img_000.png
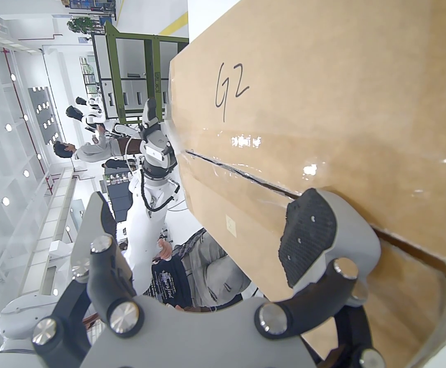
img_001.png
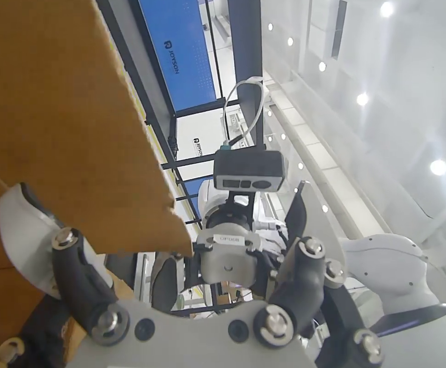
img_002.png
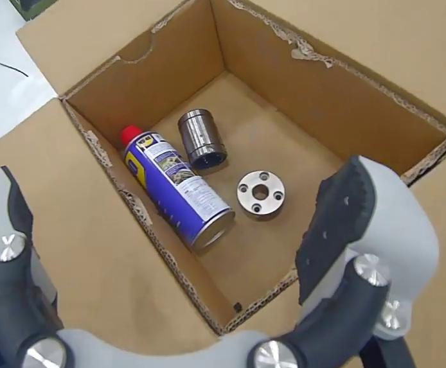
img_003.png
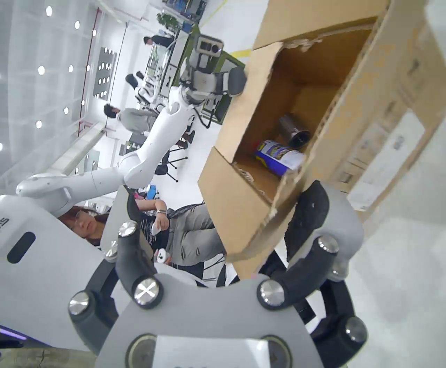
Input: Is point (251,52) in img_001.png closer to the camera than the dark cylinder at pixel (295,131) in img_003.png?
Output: no
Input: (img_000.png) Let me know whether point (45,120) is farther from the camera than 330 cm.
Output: yes
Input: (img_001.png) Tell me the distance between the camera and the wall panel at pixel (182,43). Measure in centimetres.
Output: about 249 cm
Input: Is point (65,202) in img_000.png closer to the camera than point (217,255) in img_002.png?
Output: no
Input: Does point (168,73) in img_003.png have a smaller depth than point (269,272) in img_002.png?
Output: no
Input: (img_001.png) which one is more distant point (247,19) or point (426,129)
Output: point (426,129)
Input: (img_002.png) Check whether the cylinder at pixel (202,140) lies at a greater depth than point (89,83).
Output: yes
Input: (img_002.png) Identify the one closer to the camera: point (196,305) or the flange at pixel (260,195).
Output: point (196,305)
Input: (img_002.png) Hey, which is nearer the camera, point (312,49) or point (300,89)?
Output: point (312,49)
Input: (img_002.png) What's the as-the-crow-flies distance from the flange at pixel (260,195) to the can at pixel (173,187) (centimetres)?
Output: about 12 cm
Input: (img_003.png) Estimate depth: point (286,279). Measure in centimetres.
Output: about 6 cm
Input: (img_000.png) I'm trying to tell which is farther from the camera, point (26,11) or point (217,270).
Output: point (26,11)
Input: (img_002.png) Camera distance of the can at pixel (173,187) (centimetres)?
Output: about 37 cm
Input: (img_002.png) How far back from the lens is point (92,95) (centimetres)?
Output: about 35 cm
